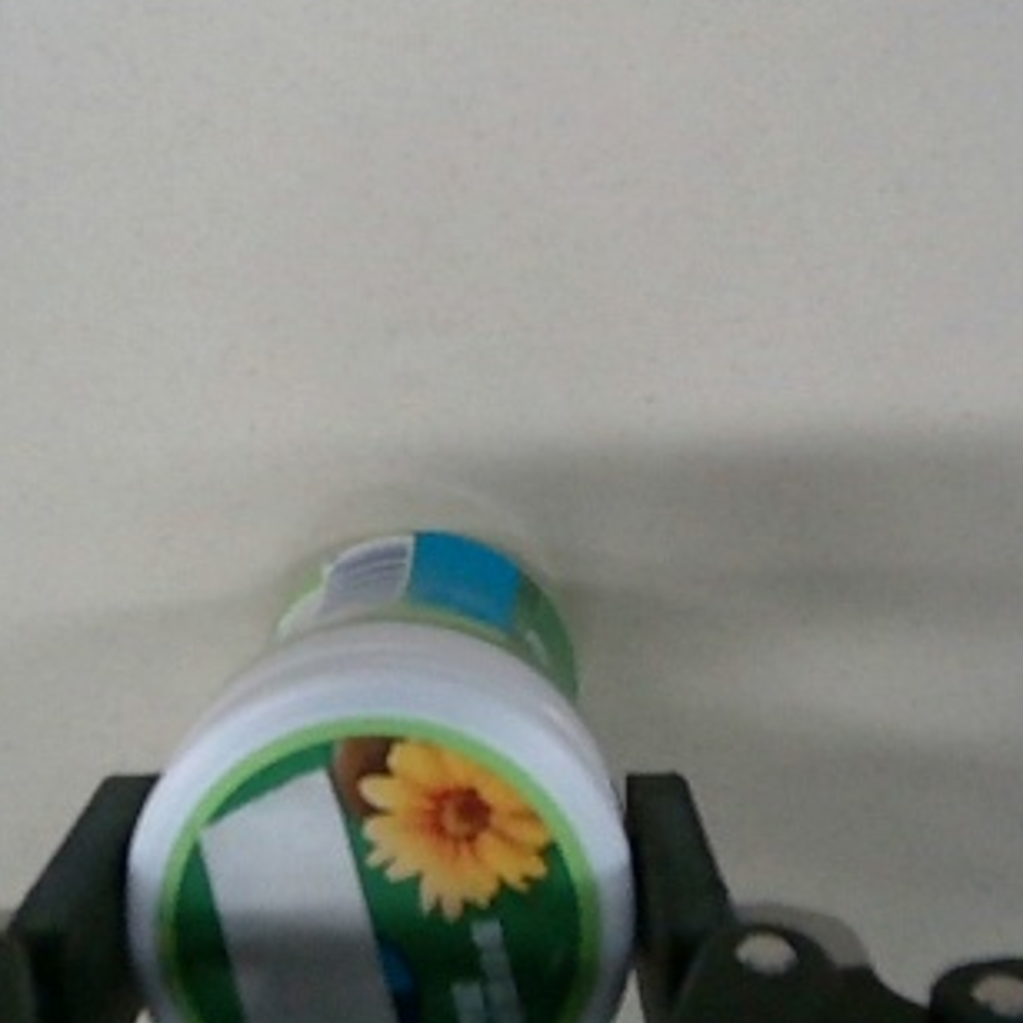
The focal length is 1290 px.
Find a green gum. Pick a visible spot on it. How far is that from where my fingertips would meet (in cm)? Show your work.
Where the fingertips would meet: pixel (398, 819), depth ≈ 15.5 cm
Green gum: pixel (384, 911), depth ≈ 13.0 cm
Forward = object depth - fingertip depth = 13.0 - 15.5 = -2.5 cm
Right of the fingertips ≈ 0.0 cm
Down from the fingertips ≈ 0.1 cm
Straight-line distance = sqrt(forward^2 + right^2 + down^2) = sqrt((-2.5)^2 + 0.0^2 + 0.1^2) = 2.5 cm
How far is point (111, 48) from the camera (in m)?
0.21
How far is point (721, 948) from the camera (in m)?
0.10
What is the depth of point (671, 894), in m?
0.12
